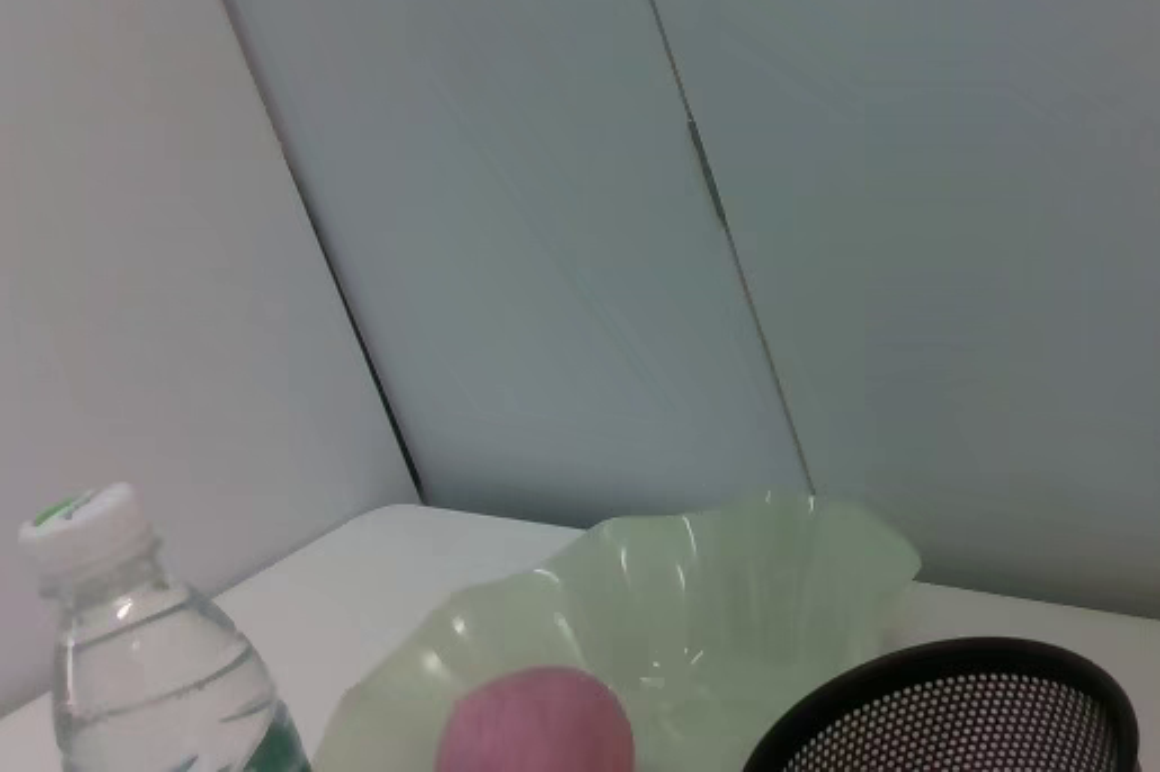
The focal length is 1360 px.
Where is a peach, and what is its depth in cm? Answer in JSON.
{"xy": [534, 730], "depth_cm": 44.1}
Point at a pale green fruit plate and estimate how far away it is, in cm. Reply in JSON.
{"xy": [654, 615], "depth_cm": 56.2}
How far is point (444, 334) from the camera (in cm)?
81.9
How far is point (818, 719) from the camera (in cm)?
30.8
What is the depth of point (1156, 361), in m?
0.462
